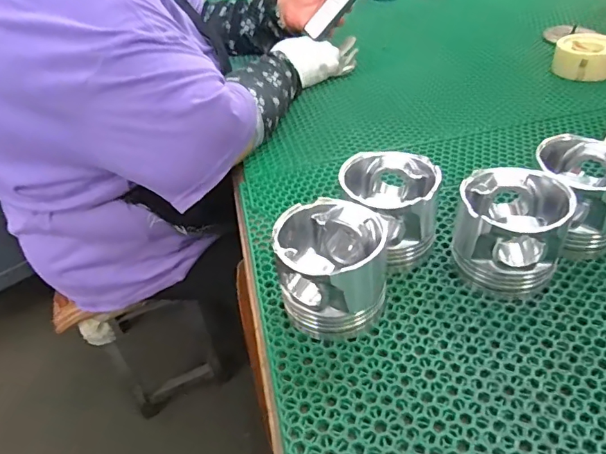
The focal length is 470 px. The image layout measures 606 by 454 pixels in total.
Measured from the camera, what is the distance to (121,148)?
0.63 meters

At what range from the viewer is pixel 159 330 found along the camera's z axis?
1.32m

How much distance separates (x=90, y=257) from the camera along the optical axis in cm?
79.5

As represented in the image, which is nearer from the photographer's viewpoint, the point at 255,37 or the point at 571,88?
the point at 571,88

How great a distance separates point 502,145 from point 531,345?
0.32 metres

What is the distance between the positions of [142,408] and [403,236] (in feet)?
2.98

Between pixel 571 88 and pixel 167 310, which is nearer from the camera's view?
pixel 571 88

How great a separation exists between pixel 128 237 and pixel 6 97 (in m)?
0.26

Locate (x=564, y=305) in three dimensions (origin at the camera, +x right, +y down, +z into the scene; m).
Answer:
(0.235, 0.071, 0.404)

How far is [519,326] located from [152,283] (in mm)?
633

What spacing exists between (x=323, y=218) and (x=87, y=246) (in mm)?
519

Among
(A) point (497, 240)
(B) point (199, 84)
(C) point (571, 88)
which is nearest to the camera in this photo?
(A) point (497, 240)

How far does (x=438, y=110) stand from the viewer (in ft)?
2.27

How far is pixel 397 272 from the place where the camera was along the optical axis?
0.46 m

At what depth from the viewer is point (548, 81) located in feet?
2.40

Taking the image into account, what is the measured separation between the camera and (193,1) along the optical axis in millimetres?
910

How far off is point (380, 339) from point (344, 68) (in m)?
0.55

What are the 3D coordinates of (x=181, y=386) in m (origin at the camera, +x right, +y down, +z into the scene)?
(-0.283, 0.378, 1.117)

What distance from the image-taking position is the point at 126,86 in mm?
567

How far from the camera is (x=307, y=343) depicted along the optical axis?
1.347ft

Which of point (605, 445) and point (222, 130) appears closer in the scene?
point (605, 445)

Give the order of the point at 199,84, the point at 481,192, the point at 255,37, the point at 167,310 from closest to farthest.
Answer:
1. the point at 481,192
2. the point at 199,84
3. the point at 255,37
4. the point at 167,310

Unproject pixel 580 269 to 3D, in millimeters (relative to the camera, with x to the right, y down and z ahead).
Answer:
(268, 41, 434)
